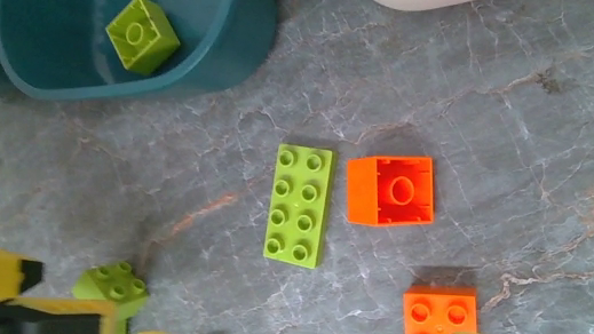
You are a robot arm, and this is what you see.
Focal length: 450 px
Moving the long green eight-stud brick at [300, 205] horizontally to reach the upturned orange square brick at [393, 191]: right or left?
[a] right
[b] left
a
Looking at this image, is the long green eight-stud brick at [300, 205] too wide for a gripper whose fingers open to 16 mm?
[a] Yes
[b] No
a
